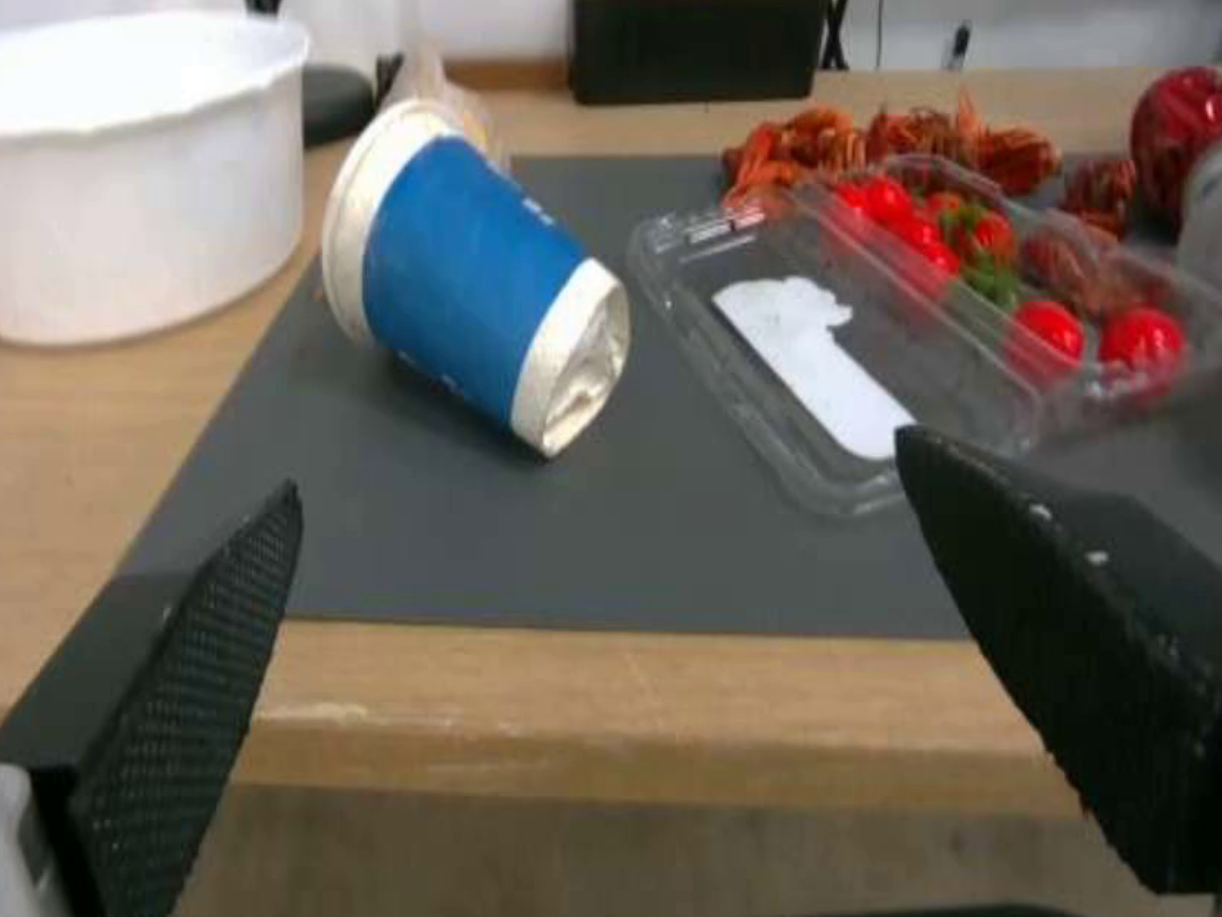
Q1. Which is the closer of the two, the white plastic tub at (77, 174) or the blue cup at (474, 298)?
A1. the blue cup

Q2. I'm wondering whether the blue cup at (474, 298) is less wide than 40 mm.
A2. no

